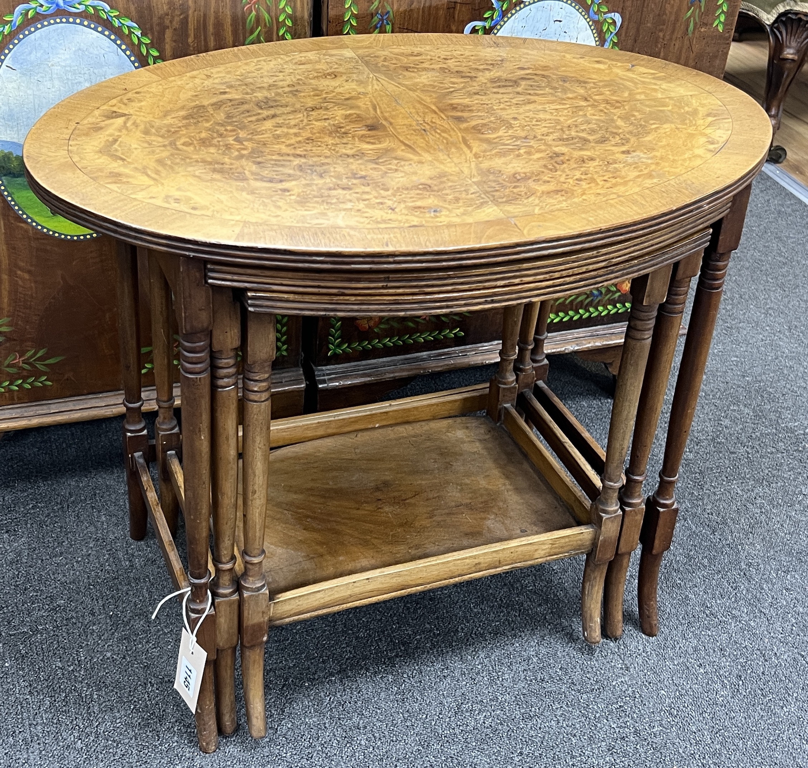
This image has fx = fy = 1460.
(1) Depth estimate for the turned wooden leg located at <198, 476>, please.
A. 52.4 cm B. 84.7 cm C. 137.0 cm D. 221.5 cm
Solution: C
